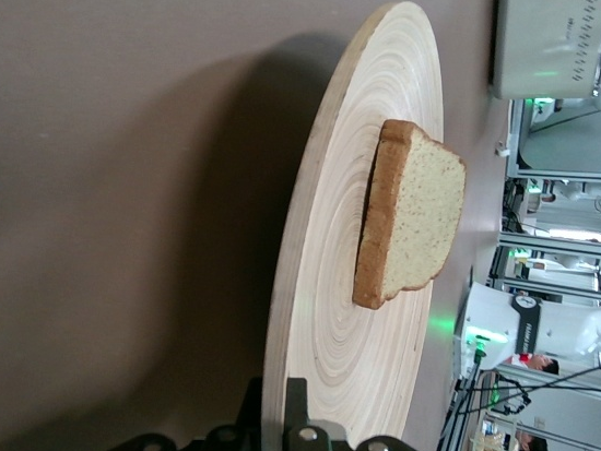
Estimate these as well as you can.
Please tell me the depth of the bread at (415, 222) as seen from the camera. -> Somewhere near 0.279 meters.
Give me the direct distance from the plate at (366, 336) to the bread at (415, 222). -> Looks like 0.086 meters.
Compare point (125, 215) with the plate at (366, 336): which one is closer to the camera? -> The closer one is point (125, 215).
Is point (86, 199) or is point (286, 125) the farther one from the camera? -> Point (286, 125) is further away.
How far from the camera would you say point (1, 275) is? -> It's about 0.108 meters away.
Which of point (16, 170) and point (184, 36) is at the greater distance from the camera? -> It's point (184, 36).
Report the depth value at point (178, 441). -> 0.166 meters.
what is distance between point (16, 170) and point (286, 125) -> Close to 0.128 meters.
